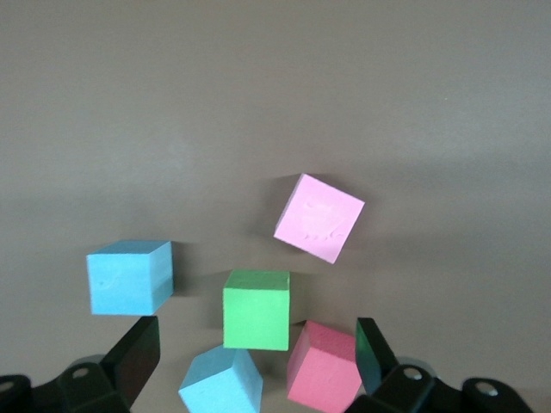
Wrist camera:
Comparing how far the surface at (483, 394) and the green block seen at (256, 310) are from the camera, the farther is the green block seen at (256, 310).
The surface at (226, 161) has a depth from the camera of 355 millimetres.
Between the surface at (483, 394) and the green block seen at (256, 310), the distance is 236 millimetres.
